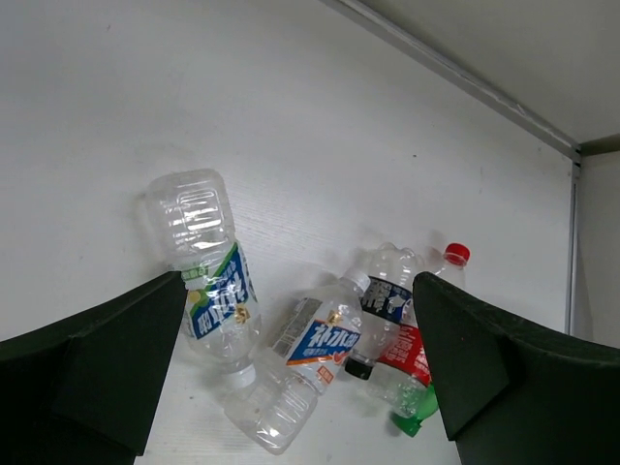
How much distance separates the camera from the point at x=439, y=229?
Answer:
53.9 cm
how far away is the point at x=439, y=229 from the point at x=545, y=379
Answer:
49.7 cm
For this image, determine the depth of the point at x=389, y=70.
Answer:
52.0 cm
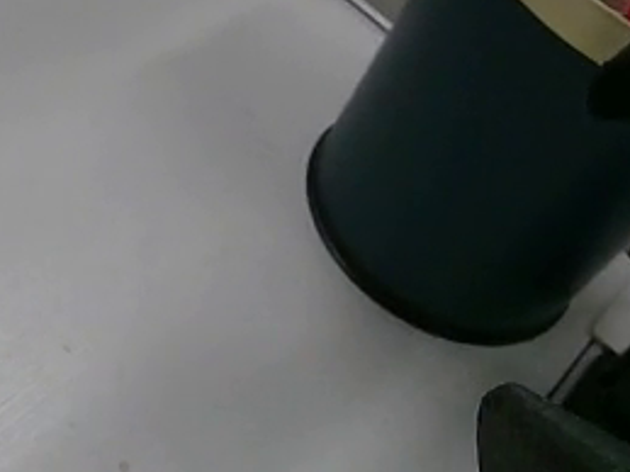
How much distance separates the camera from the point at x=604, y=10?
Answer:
50.1 cm
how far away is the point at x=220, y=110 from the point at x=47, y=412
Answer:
29.6 cm
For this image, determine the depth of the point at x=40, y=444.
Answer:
51.7 cm
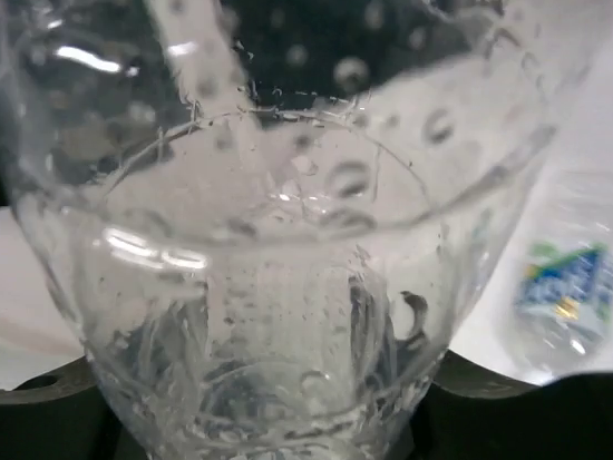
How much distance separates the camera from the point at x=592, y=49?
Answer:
50.8 cm
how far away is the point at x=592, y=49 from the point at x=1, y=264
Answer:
84.8 cm
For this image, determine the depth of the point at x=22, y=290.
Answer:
66.7 cm
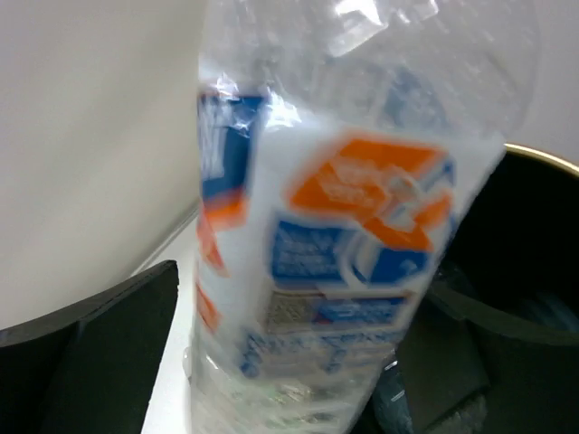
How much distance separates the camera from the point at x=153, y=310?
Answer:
12.4 cm
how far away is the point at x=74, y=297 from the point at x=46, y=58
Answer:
52.5 cm
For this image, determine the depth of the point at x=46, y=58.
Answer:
53.2 cm
